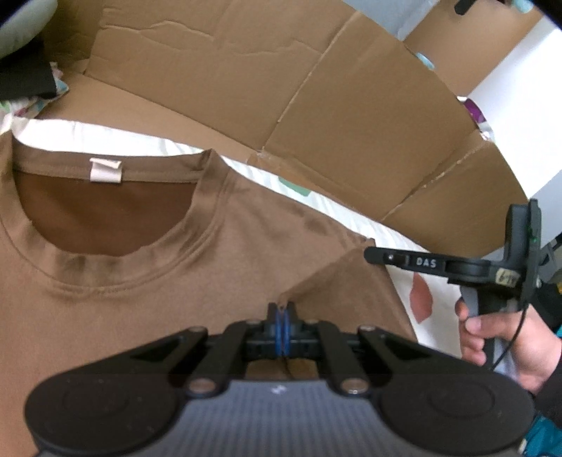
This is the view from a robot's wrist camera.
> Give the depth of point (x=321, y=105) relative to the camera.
In this image, the depth of point (x=321, y=105) is roughly 28.8 cm.
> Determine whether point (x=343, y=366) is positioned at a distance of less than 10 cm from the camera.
Yes
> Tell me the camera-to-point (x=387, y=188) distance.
The range from the camera to point (x=387, y=188) is 35.8 cm.
